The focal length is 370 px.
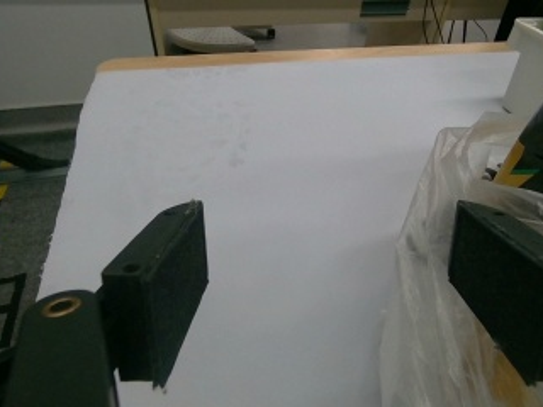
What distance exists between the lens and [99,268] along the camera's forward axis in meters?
0.216

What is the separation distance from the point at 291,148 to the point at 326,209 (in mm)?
75

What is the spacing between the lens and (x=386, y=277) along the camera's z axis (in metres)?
0.216

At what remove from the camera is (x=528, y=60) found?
325mm

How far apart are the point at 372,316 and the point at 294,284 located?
46mm

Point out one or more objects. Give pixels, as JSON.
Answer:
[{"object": "bag", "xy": [430, 338]}]

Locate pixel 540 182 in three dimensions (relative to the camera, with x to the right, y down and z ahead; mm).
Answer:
(115, -9, 150)

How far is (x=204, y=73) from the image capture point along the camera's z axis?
402 millimetres

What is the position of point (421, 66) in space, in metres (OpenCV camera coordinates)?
(0.185, -0.168, 0.443)

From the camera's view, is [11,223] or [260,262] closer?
[260,262]

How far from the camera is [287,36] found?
6.925 feet

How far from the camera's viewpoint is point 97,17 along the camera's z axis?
121.7 centimetres

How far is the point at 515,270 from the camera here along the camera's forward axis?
2.81 inches

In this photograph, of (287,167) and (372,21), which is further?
(372,21)

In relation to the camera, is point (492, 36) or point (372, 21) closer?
point (372, 21)

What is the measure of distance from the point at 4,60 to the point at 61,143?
0.975 ft

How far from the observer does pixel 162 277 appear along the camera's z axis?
73 millimetres

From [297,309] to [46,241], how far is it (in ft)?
3.402
